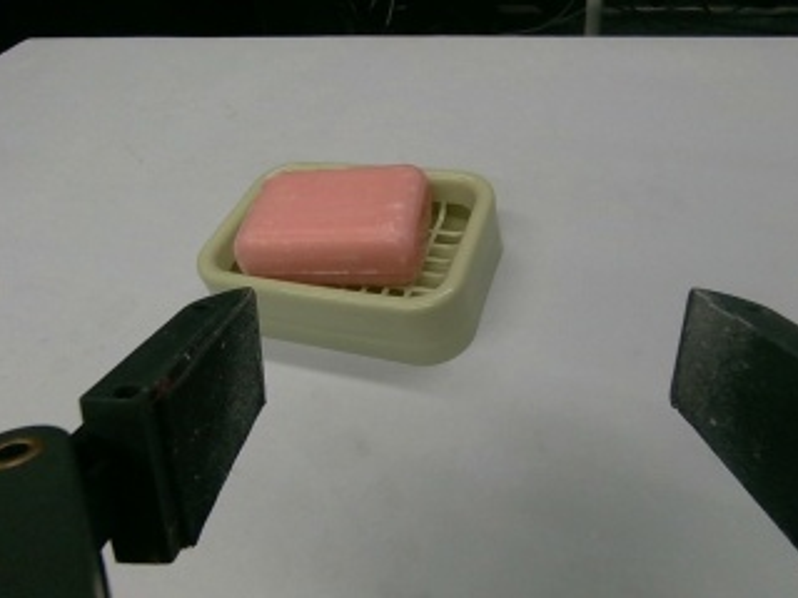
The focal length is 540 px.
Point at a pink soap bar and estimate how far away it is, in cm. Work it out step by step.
Location: (332, 227)
Endpoints: (243, 225), (427, 225)
Size in pixels = 427 − 243 = 184 px
Physical size ≈ 7.6 cm
Distance from the camera = focal length × physical size ÷ size in pixels = 540 × 7.6 ÷ 184 = 22.3 cm
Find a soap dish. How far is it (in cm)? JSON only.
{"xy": [410, 325], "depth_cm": 20.4}
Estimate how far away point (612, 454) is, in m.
0.183
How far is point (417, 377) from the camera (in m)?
0.216
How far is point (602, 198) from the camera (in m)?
0.267
